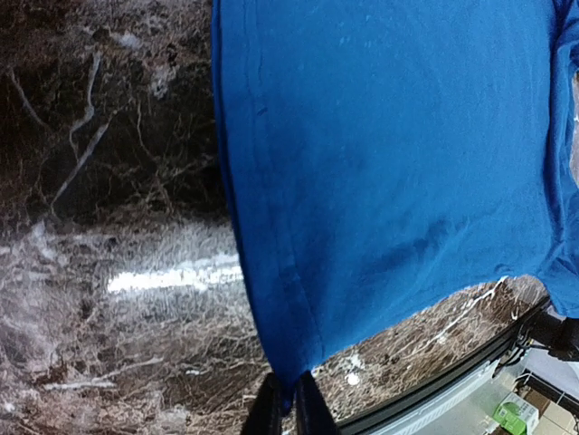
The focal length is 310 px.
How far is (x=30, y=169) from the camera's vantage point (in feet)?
0.35

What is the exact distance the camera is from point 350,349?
22.6 centimetres

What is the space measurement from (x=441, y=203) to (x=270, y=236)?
0.14 m

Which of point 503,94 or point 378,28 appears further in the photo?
point 503,94

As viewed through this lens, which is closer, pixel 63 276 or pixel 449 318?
pixel 63 276

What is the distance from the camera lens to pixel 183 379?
0.557 ft

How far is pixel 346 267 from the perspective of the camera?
0.19 meters

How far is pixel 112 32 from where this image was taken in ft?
0.35

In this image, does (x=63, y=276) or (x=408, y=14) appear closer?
(x=63, y=276)

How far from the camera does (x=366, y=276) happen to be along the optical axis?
19.8 centimetres

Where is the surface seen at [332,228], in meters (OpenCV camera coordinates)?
(0.030, 0.006, 0.179)

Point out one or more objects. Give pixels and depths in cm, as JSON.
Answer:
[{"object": "blue cloth", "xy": [380, 173], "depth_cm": 18.4}]

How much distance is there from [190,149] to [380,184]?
0.12 meters

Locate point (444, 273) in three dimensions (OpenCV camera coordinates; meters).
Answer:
(0.143, 0.048, 0.243)

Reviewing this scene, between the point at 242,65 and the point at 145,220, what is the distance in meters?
0.09

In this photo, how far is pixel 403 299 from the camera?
0.23 m

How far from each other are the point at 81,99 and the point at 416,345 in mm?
329

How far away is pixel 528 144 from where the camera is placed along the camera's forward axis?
0.902 ft
